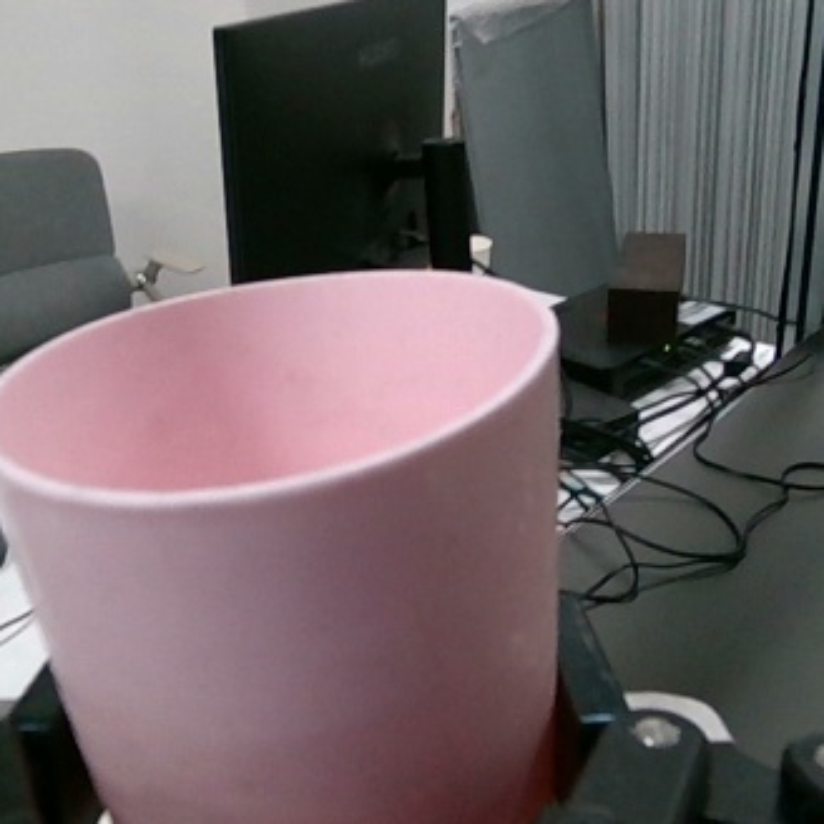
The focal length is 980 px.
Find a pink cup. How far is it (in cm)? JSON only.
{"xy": [282, 579], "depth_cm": 8.8}
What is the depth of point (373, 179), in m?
0.930
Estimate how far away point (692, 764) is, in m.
0.107
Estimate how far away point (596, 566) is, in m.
0.820
